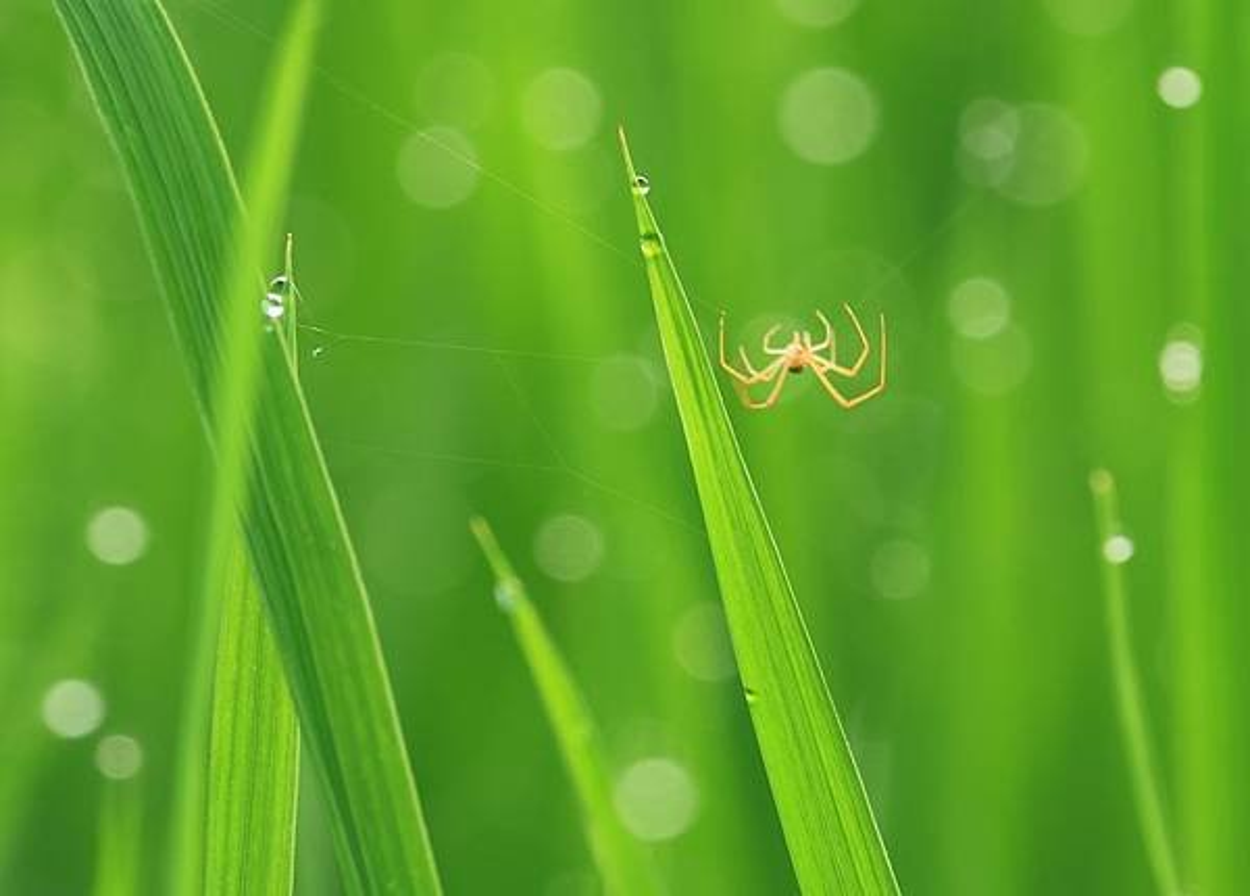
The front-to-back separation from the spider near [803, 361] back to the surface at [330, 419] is 0.058 m.
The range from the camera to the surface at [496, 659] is 0.279 m.
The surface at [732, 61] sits 0.313 m from the camera.
